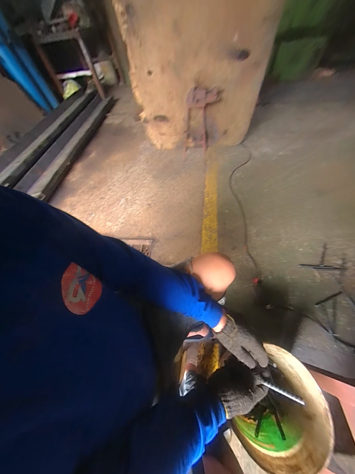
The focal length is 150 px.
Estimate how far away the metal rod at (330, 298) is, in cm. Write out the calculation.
Edges: (315, 305), (342, 291)
Physical span: about 17.6 cm
Span in the image = sqrt((342 - 315)^2 + (305 - 291)^2) = 30 px
Depth = focal length * physical span / span in the image = 150 * 17.6 / 30 = 88.0 cm
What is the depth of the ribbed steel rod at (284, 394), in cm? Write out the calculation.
Edges: (262, 382), (305, 404)
Physical span: about 11.4 cm
Span in the image = sqrt((305 - 262)^2 + (404 - 382)^2) = 48 px
Depth = focal length * physical span / span in the image = 150 * 11.4 / 48 = 35.6 cm
